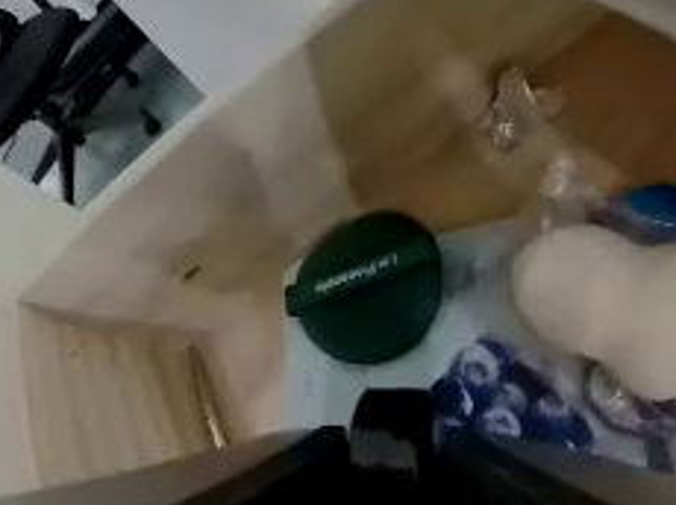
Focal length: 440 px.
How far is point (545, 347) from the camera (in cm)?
12.5
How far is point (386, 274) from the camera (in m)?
0.139
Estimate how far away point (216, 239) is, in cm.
14.8
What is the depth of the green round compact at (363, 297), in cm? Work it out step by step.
Actual size ≈ 5.3 cm
Endpoints: (323, 352), (420, 223)
Size in pixels = √((420 − 323)² + (352 − 223)²) = 161 px
Distance = focal length × actual size ÷ size in pixels = 440 × 5.3 ÷ 161 = 14.5 cm
